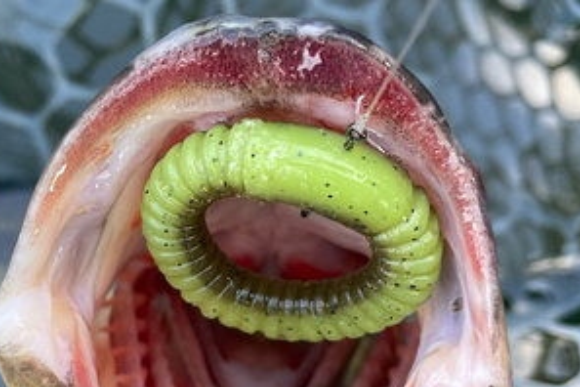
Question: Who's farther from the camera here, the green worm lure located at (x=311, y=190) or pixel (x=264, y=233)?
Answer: pixel (x=264, y=233)

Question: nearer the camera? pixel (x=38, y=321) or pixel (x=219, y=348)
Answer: pixel (x=38, y=321)

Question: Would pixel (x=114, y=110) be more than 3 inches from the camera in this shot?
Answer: yes

